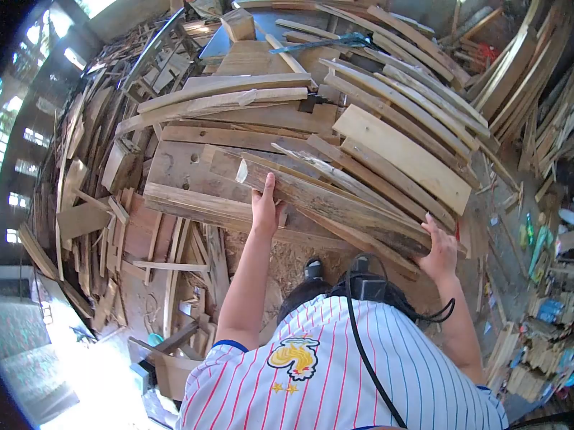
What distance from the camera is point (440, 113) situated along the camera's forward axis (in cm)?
54.0

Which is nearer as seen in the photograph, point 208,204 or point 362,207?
point 362,207

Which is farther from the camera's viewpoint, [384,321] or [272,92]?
[272,92]

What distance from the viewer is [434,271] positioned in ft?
1.37

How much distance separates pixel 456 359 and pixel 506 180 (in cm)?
218.6

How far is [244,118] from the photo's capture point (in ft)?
2.06

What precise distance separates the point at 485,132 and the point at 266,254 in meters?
0.85

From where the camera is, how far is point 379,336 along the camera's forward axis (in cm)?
27.9

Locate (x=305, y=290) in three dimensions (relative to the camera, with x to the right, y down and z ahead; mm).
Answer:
(49, 212, 597)

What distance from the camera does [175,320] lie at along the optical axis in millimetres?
1416

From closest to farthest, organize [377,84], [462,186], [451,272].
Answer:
[451,272], [462,186], [377,84]

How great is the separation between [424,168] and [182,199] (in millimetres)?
713

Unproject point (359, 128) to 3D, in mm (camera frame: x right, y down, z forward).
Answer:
(197, -245, 563)

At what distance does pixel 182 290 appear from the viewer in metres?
1.45

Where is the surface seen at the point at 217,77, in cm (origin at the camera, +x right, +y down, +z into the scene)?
(-26.8, -50.2, 67.0)

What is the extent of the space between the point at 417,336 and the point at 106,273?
2.36 m

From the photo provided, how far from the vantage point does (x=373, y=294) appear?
39.8cm

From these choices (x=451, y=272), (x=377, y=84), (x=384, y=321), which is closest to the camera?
(x=384, y=321)

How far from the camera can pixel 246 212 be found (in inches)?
23.95

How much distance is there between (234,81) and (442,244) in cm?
79.7

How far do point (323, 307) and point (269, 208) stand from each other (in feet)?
0.77

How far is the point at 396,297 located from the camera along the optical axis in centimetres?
40.1
